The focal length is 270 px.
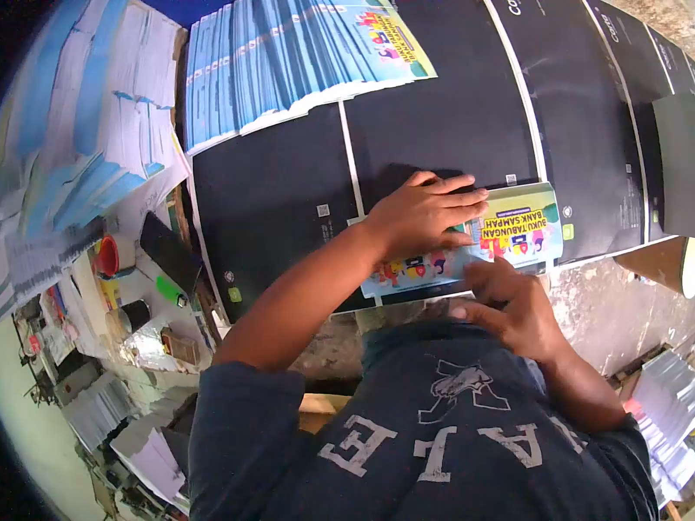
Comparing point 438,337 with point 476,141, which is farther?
point 438,337

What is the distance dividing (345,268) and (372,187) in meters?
0.135

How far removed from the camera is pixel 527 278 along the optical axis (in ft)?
0.734

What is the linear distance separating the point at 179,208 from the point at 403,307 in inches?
16.28

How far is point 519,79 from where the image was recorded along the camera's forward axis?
277mm

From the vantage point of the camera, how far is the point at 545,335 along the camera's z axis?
0.201 m

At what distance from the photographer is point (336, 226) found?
381 mm

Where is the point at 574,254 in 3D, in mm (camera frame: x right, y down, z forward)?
(372, -12, 325)

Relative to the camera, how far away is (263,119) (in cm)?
34.0

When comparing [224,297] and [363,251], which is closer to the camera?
[363,251]

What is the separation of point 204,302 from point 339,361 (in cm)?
104.9

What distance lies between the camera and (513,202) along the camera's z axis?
31.3 centimetres

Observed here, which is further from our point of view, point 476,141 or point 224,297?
point 224,297

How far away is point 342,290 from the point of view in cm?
29.5

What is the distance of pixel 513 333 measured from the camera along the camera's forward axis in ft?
0.699

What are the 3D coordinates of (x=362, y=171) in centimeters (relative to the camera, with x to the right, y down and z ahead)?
(1.9, -12.3, 35.6)

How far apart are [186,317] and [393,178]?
41.8 cm

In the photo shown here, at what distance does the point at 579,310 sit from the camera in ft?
3.467

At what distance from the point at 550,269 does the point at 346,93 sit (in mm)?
418

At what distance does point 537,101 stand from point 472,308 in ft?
1.107

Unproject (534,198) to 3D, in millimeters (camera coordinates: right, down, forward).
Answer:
(261, -90, 304)
